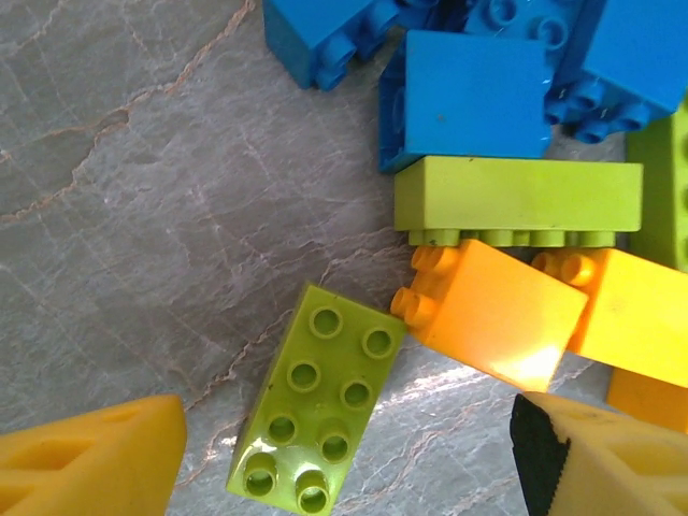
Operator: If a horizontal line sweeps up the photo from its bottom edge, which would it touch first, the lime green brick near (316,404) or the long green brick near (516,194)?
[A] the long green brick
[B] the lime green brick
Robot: B
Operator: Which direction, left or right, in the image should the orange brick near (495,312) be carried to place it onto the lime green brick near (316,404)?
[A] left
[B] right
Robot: A
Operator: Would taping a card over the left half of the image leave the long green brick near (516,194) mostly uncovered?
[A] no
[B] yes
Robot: B
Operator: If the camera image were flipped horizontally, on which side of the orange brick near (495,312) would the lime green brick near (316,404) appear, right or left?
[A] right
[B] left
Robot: A
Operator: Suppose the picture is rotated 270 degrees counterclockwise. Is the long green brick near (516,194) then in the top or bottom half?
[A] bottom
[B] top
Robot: A
